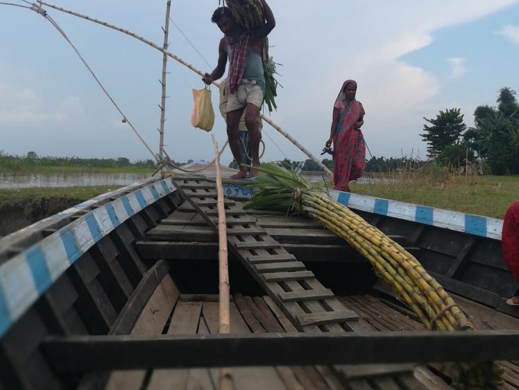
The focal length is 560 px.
Q: between the man standing on boat and the sugarcane bundle at (379, 256) which is further from camera
A: the man standing on boat
